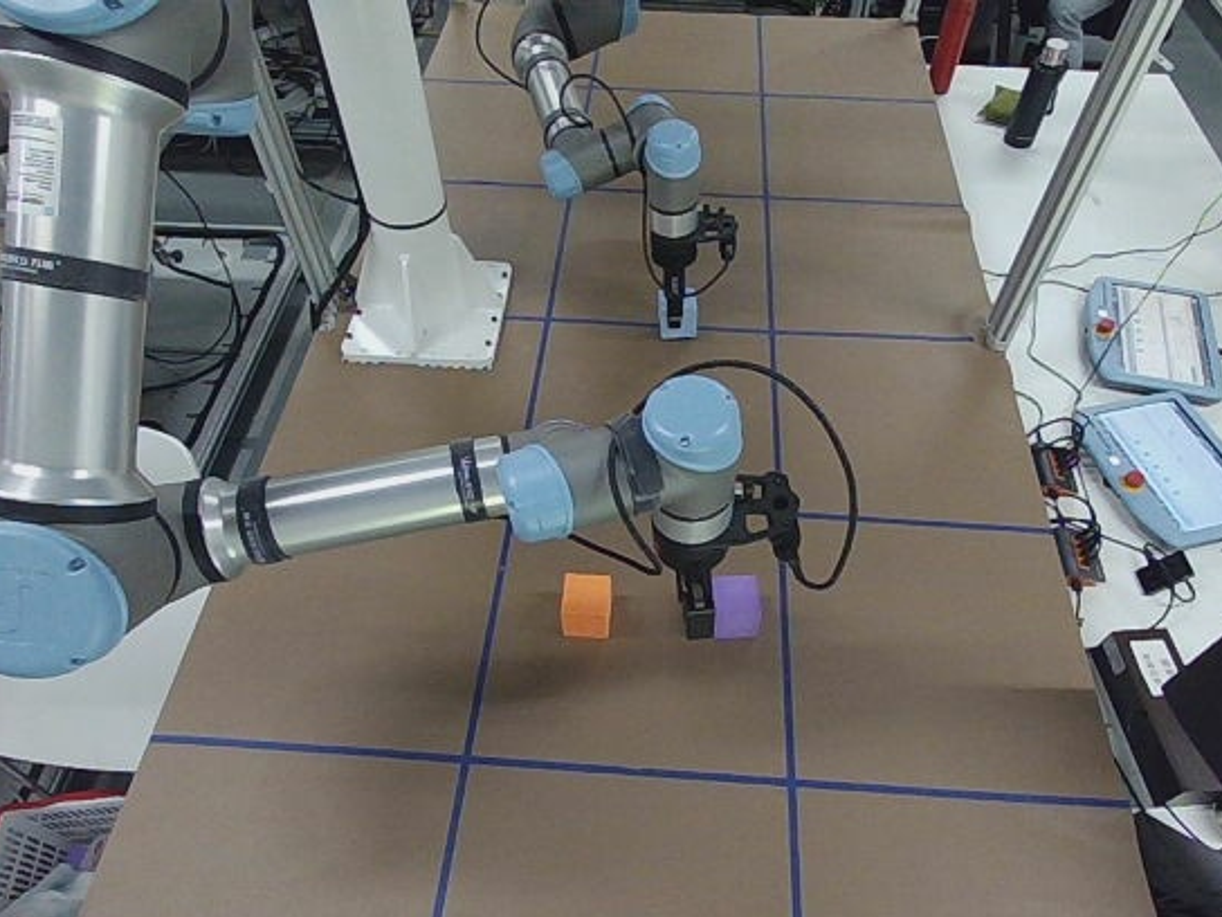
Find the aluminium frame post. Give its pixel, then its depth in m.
(1140, 41), 1.019 m
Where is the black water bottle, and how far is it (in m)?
(1032, 106), 1.928 m
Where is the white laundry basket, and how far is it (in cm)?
(23, 841), 161.9 cm
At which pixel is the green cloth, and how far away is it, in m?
(1005, 100), 2.029 m
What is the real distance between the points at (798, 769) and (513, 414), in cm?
70.3
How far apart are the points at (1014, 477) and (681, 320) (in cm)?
58.5
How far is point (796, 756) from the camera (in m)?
1.02
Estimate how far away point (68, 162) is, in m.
0.53
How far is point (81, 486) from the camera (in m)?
0.57
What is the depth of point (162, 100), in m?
0.55
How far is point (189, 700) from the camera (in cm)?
105.9
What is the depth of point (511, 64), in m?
1.44
